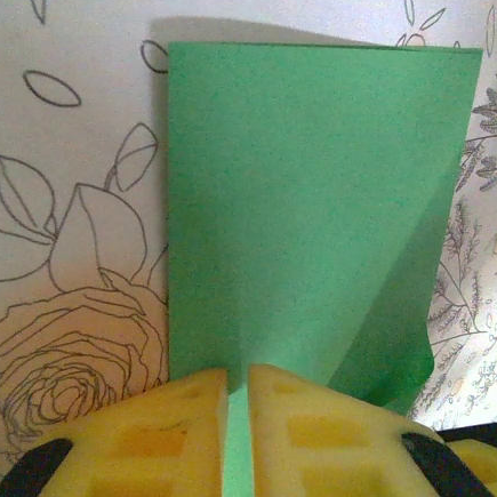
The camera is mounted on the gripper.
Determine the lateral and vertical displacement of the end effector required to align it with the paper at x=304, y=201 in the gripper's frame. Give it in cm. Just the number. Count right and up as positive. 1.4, 3.7
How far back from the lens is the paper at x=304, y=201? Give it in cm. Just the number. 9.0
